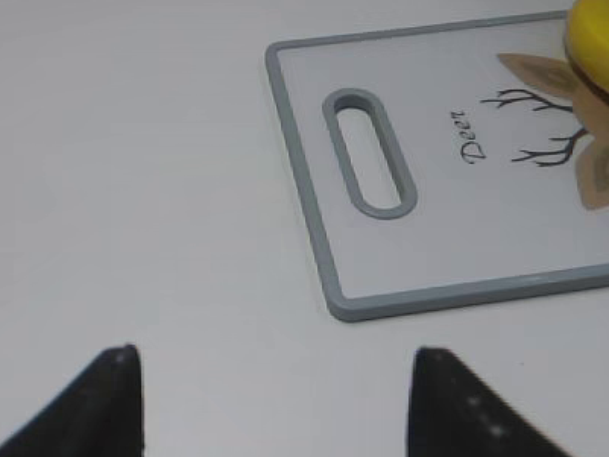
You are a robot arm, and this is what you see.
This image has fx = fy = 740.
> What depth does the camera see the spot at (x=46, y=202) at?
The camera is 437 mm from the spot at (x=46, y=202).
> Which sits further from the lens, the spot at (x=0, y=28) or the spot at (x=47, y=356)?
The more distant is the spot at (x=0, y=28).
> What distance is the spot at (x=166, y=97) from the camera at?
I'd estimate 497 mm.
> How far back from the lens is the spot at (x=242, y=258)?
The camera is 418 mm from the spot at (x=242, y=258).
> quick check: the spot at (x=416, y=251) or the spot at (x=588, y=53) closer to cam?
Closer: the spot at (x=416, y=251)
